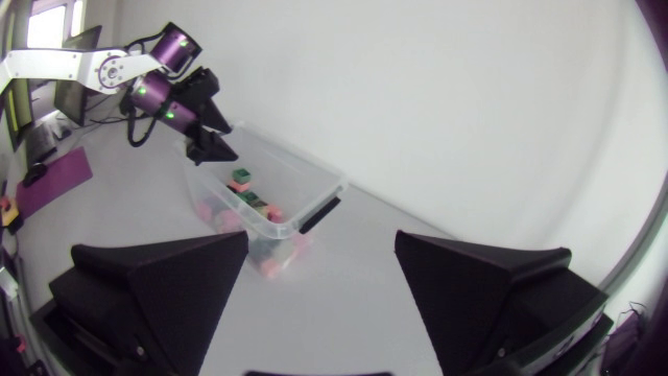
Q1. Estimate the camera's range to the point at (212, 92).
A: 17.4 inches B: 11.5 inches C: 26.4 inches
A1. B: 11.5 inches

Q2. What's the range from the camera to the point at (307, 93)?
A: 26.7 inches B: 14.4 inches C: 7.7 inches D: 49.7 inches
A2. A: 26.7 inches

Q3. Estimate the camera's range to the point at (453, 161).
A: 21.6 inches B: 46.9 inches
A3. A: 21.6 inches

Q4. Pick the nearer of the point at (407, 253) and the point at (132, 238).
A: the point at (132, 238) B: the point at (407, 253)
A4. B: the point at (407, 253)

